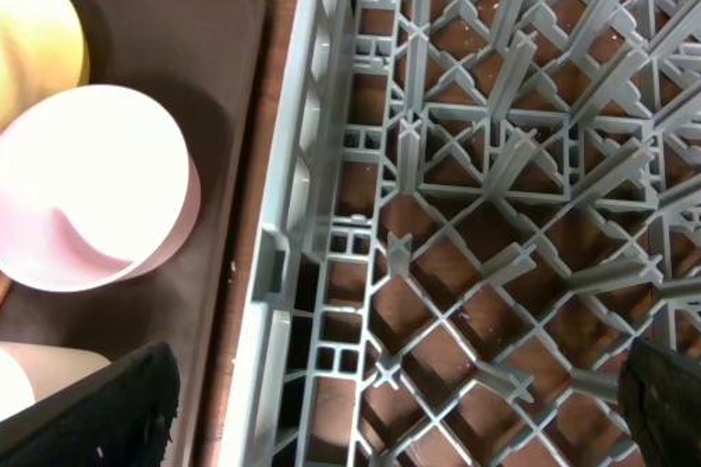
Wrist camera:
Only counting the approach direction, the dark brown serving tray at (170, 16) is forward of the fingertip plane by 0.29m.
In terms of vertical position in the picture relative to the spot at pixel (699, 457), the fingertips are further up.
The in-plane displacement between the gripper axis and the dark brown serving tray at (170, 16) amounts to 0.16m left and 0.07m up.
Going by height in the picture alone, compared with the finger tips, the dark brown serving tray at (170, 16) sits higher.
